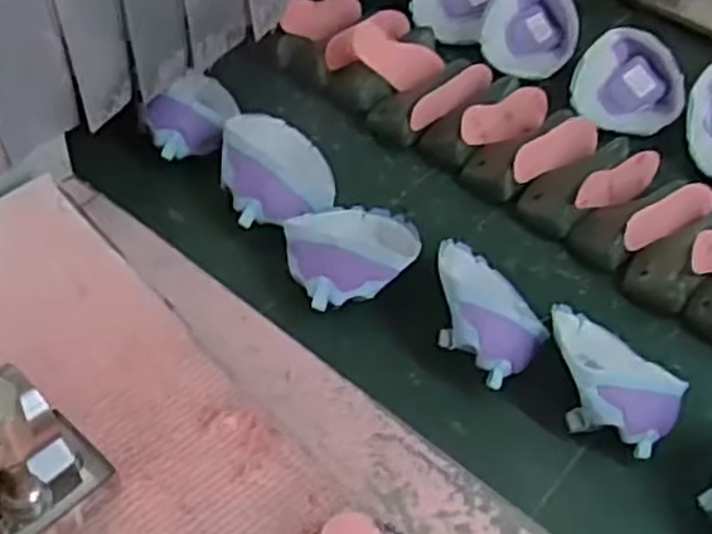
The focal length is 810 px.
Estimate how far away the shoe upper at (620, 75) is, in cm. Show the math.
Edge pixels: (569, 86), (685, 87)
True span ≈ 13.8 cm
Span in pixels = √((685 − 569)² + (87 − 86)²) = 116 px
Depth = focal length × true span ÷ span in pixels = 810 × 13.8 ÷ 116 = 96.4 cm
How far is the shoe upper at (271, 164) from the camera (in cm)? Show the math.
Edge pixels: (220, 181), (335, 181)
True span ≈ 12.1 cm
Span in pixels = 335 − 220 = 115 px
Depth = focal length × true span ÷ span in pixels = 810 × 12.1 ÷ 115 = 85.2 cm
